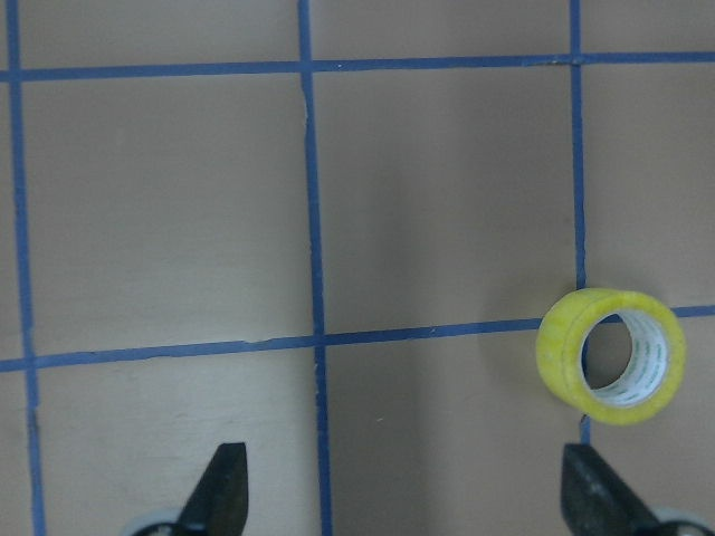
**In this image, how far are the gripper's fingertips from the tape @ (649,382)?**
My estimate: 374 mm.

